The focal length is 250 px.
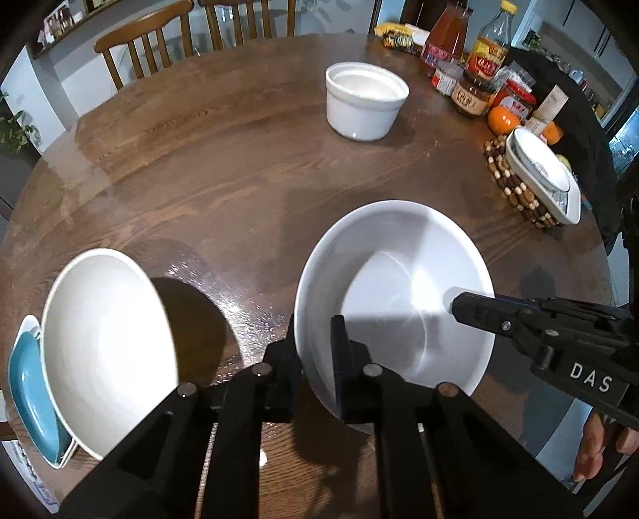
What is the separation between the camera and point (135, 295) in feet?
0.47

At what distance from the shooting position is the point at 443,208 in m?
0.22

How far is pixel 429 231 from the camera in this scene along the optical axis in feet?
0.42

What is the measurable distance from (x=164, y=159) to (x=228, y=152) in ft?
0.26

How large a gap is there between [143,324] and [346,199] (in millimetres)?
200

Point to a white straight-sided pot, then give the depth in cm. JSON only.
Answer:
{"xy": [366, 100], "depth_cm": 17.9}

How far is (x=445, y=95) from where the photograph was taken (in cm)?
31.1

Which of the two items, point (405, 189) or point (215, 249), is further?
point (405, 189)

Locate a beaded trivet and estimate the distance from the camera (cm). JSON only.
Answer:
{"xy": [515, 188], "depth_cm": 22.2}

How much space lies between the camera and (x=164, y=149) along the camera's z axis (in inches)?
8.57

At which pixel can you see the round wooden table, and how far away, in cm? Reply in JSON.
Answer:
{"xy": [224, 168], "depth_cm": 21.1}

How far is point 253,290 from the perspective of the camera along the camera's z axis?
0.564ft

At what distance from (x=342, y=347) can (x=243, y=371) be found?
0.04 meters

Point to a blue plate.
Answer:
(28, 391)

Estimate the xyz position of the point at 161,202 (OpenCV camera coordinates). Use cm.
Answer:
(-15.1, -5.6, 19.2)

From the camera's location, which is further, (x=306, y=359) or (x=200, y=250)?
(x=200, y=250)

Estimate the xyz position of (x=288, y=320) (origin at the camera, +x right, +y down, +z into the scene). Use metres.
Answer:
(-0.023, 0.041, 0.167)

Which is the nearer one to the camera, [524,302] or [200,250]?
[524,302]

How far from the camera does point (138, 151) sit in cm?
21.6

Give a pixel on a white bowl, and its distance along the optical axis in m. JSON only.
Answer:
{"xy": [399, 288], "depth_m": 0.153}

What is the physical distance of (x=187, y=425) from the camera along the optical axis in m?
0.05

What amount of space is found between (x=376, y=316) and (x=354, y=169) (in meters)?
0.14

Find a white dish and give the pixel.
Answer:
(542,169)
